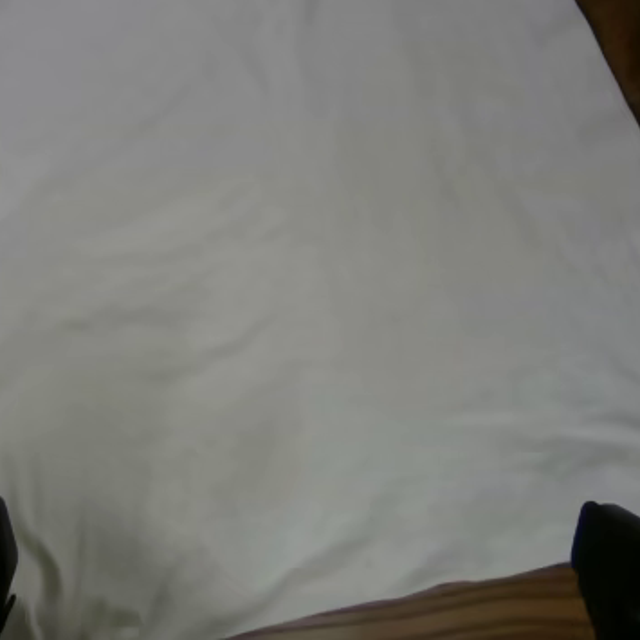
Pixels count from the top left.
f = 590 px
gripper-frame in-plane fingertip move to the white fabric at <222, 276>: left 5.0 centimeters; down 4.9 centimeters
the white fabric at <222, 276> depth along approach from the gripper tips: 24.2 centimeters
